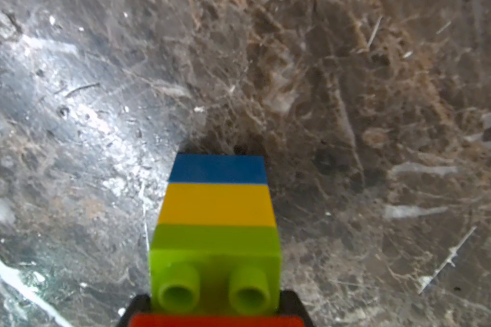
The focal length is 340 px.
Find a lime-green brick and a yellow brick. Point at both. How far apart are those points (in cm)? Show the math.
Lime-green brick: at (214, 265), depth ≈ 8.1 cm
Yellow brick: at (238, 205), depth ≈ 9.6 cm
Gap across the image ≈ 1.2 cm
Depth gap = 9.6 − 8.1 = 1.5 cm
Total distance = √(gap across the image² + depth gap²) = √(1.2² + 1.5²) = 1.9 cm
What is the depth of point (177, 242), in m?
0.083
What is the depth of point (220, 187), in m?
0.104
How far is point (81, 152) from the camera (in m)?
0.125
